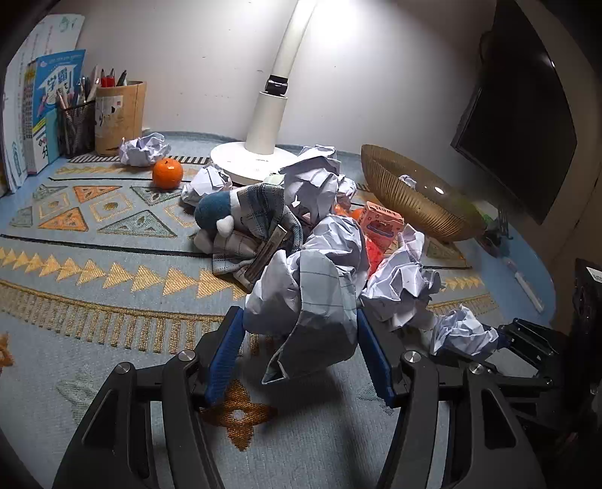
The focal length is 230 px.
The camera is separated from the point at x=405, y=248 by 18.5 cm.
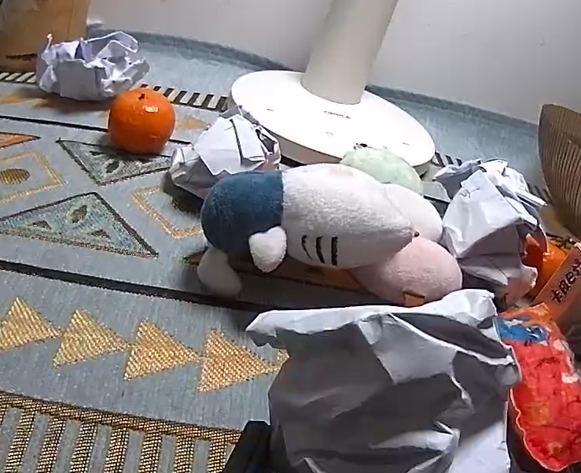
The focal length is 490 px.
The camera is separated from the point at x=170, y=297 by 18.6 cm.
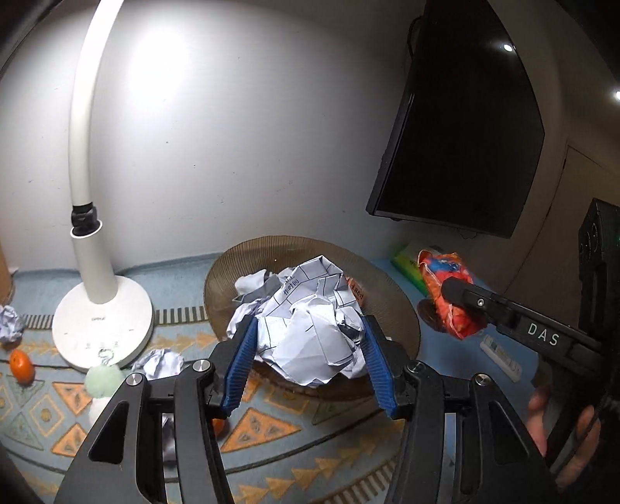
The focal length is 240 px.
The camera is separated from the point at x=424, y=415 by 5.0 cm.
